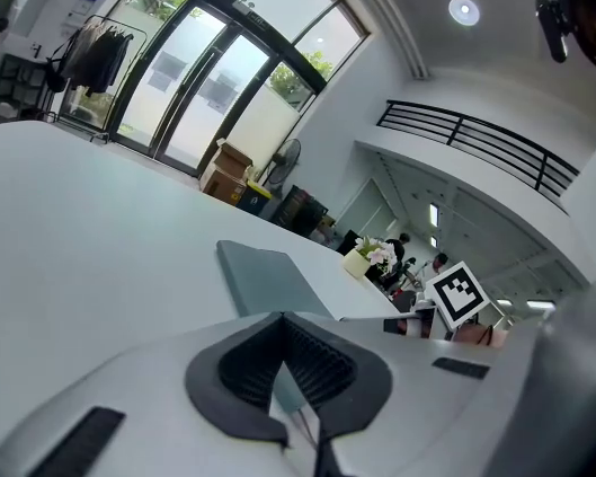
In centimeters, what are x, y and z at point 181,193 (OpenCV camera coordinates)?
(-23.6, -9.2, 29.5)

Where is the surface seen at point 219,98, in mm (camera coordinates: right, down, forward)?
(-1102, -2035, 1870)

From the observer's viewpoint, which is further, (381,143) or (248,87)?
(381,143)

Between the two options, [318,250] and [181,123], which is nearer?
[318,250]

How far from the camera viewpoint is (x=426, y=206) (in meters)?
3.94

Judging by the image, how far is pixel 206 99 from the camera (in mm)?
1796

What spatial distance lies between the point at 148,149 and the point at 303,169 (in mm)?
2563

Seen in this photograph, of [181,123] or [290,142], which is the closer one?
[181,123]

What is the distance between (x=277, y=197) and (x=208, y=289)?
2.87m

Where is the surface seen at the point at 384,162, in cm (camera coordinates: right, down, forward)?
(213.4, -180.3, 374.2)

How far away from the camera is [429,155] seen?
6.935 feet

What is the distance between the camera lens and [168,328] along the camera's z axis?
0.11 m

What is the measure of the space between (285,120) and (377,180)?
286.7 cm

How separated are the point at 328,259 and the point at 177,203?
48.5cm

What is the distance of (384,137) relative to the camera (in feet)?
8.81

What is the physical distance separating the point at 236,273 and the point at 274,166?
8.518 feet

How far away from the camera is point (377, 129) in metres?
2.81

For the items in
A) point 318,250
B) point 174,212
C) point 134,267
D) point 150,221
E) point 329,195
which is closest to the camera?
point 134,267

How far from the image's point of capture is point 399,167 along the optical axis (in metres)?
3.39

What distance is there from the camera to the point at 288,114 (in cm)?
250.5

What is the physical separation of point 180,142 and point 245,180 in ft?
3.87

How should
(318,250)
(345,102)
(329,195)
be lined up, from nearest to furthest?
(318,250)
(345,102)
(329,195)

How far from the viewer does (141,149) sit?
5.495ft
